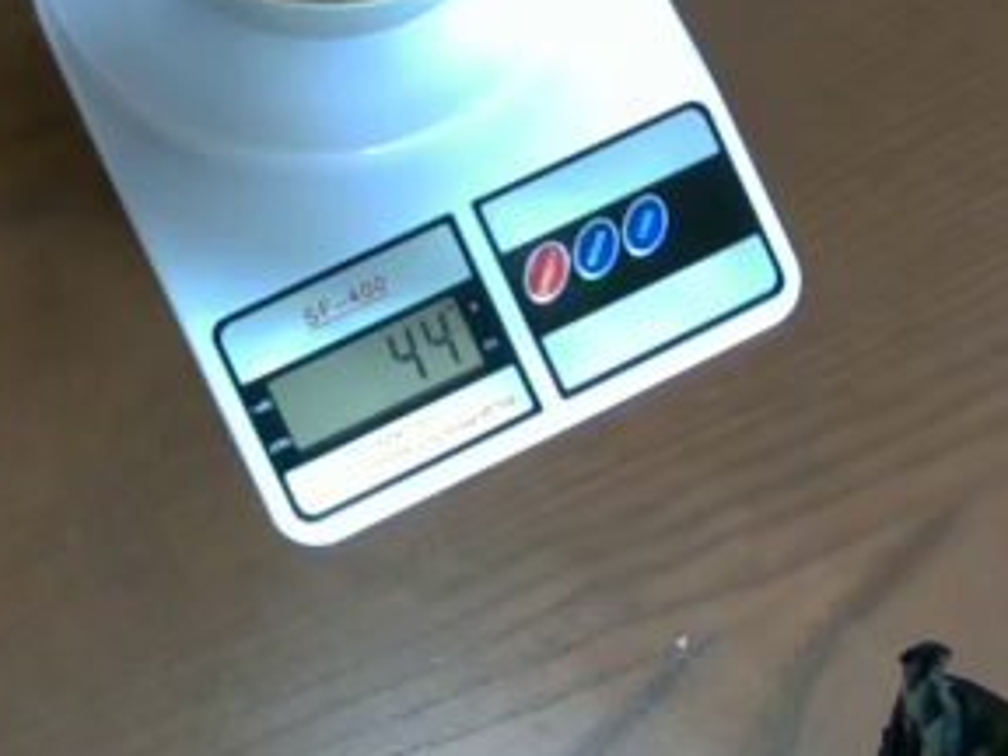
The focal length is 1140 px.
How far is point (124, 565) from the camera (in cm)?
29.3
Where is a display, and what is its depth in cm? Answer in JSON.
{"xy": [411, 355], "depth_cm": 28.7}
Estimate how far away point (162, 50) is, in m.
0.264
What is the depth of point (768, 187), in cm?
31.7
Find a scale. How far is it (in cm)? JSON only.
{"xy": [453, 211], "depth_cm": 28.9}
